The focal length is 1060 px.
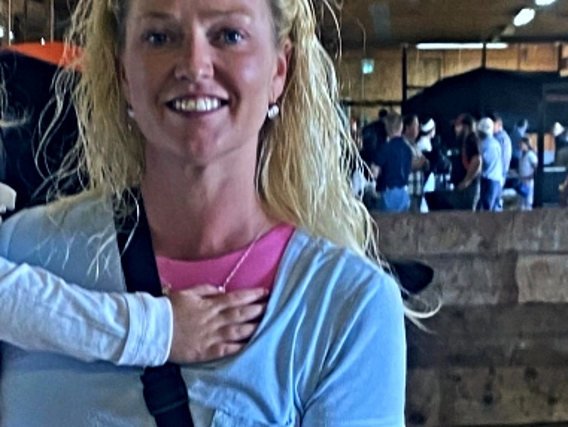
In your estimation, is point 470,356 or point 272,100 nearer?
point 272,100

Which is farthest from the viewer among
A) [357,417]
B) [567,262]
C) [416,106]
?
[416,106]

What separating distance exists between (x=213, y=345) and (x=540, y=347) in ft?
8.78

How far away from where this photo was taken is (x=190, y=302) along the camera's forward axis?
125cm

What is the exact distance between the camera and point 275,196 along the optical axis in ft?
4.58

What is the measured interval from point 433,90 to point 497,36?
13540mm

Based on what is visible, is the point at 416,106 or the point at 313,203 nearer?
the point at 313,203

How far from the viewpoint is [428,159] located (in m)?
8.16

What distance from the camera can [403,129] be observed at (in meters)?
8.50

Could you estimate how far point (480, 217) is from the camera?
143 inches

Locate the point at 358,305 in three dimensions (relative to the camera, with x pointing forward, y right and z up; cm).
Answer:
(125, 9, -11)

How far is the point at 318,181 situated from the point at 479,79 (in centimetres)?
718

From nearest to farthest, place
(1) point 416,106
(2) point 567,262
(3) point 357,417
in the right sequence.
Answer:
(3) point 357,417 < (2) point 567,262 < (1) point 416,106

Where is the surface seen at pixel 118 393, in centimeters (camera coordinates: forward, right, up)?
(125, -20, -21)

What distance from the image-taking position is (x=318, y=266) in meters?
1.29

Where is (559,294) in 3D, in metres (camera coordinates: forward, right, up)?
(3.66, 0.96, -0.28)

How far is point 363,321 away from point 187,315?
21 cm

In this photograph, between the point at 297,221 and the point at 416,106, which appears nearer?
the point at 297,221

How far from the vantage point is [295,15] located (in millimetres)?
1363

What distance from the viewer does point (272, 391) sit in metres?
1.23

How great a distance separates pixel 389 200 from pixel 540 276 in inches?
126

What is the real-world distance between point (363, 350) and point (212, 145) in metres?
0.30

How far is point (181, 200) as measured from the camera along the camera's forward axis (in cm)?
134
